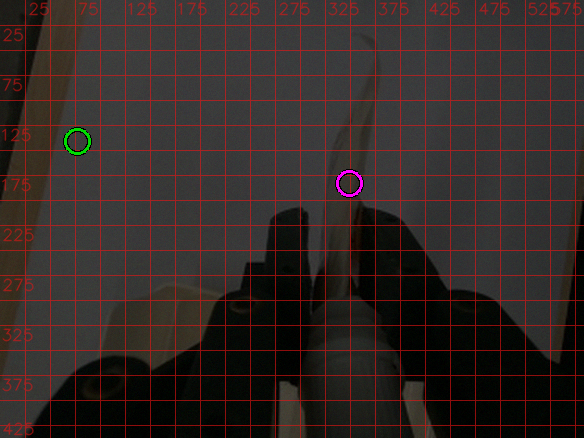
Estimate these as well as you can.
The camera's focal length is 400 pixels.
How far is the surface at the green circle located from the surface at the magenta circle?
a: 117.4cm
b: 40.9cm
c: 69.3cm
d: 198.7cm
b

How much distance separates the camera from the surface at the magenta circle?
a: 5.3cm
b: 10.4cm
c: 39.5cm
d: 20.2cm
b

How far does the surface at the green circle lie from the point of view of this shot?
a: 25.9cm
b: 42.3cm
b

